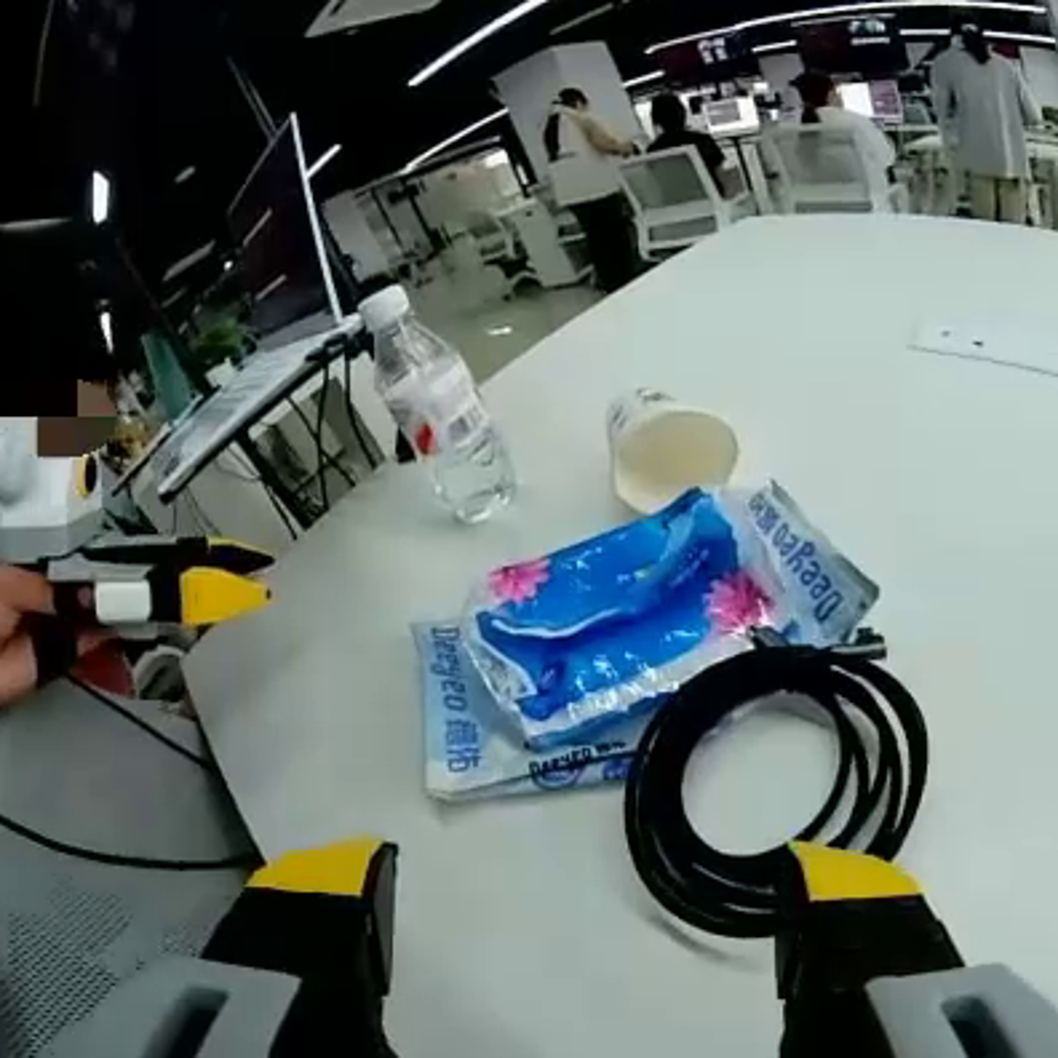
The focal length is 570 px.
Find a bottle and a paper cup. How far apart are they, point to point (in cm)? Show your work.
Bottle: at (426, 388), depth: about 33.2 cm
Paper cup: at (669, 444), depth: about 31.5 cm
Difference across the image: about 15.3 cm
Depth difference = 33.2 - 31.5 = 1.7 cm
Straight-line distance = sqrt(difference across the image^2 + depth difference^2) = sqrt(15.3^2 + 1.7^2) = 15.4 cm
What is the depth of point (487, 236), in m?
3.956
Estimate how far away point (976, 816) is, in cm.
15.2
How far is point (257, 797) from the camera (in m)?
0.289
